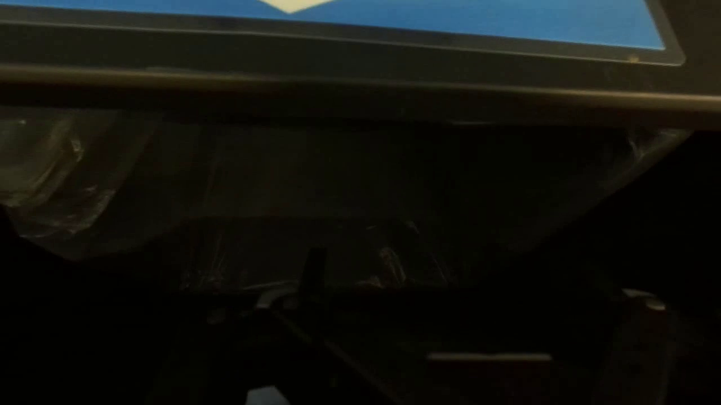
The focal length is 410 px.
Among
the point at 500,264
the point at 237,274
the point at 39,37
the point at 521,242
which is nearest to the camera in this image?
the point at 39,37

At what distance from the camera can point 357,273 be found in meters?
0.508

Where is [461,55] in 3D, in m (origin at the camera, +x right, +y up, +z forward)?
(0.035, 0.053, 0.145)

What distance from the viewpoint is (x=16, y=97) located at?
13.4cm

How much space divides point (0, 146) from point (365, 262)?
37.1 centimetres

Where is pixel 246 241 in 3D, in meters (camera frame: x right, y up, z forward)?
(-0.141, -0.044, 0.502)

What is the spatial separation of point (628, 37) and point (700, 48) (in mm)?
31

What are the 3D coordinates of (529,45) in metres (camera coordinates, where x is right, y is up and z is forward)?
(0.061, 0.058, 0.151)

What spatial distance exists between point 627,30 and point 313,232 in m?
0.406

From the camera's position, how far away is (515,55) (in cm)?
14.8

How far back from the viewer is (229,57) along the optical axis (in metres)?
0.135

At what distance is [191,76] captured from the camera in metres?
0.131

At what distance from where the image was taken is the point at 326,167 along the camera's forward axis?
52.7 cm

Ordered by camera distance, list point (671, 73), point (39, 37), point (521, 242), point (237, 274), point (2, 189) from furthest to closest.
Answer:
point (237, 274)
point (521, 242)
point (2, 189)
point (671, 73)
point (39, 37)

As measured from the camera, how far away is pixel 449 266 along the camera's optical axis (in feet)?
1.696

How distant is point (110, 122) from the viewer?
26.9cm

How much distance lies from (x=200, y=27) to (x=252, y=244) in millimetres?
388

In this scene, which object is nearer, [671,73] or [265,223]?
[671,73]

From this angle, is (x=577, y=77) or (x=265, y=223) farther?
(x=265, y=223)

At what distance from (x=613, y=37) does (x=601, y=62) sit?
1.4 centimetres

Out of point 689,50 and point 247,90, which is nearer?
point 247,90

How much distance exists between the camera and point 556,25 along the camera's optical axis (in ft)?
0.514

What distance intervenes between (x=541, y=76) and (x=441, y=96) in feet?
0.122
